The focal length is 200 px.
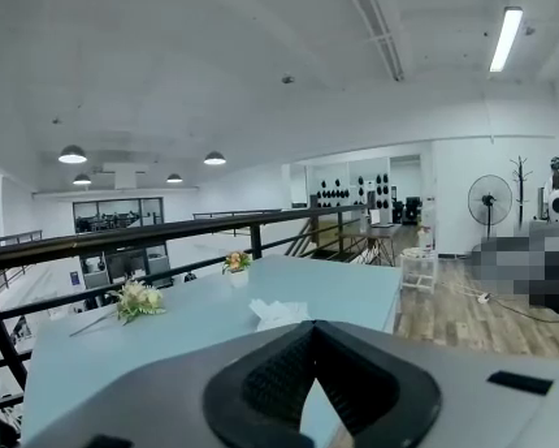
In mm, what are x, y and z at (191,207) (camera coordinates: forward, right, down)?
(6362, -2915, -528)

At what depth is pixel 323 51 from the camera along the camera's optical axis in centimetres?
239.1

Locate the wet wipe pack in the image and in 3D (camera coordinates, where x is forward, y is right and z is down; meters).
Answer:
(277, 310), at (0.436, -0.008, 0.200)

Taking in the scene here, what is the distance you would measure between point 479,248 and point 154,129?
753.6cm

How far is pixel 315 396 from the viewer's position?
0.847 feet

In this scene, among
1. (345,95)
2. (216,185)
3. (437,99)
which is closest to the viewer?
(437,99)

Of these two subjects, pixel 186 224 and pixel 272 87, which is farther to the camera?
pixel 272 87

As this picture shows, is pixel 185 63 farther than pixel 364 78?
No

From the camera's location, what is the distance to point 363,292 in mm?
619

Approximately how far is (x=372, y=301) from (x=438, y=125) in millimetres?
3584

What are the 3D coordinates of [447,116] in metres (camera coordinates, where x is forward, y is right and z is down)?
(2.304, 2.755, -1.834)

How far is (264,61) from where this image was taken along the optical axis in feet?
8.838

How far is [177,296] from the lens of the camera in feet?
2.247

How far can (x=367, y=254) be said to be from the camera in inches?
124.66

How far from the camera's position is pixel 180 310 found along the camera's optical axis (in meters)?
0.575

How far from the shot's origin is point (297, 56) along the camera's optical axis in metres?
2.512

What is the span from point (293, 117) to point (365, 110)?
1.589m

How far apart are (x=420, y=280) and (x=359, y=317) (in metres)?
2.209
